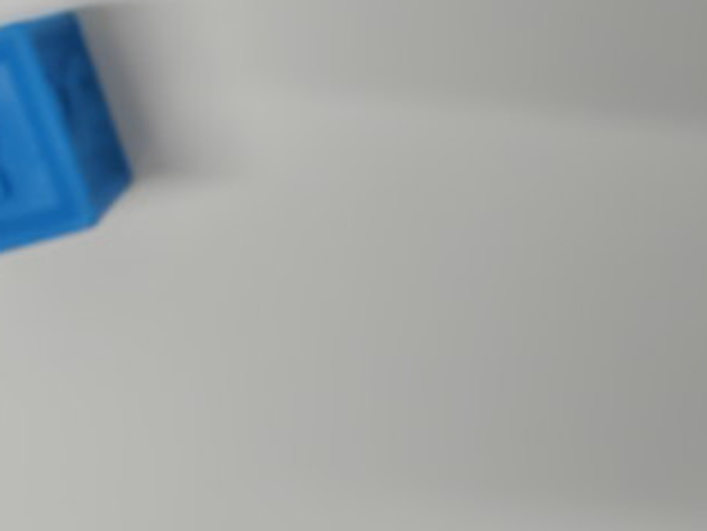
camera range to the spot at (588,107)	13.3 inches
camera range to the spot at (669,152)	13.4 inches
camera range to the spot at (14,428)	14.6 inches
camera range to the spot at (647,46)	13.1 inches
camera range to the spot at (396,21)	13.1 inches
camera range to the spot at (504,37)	13.1 inches
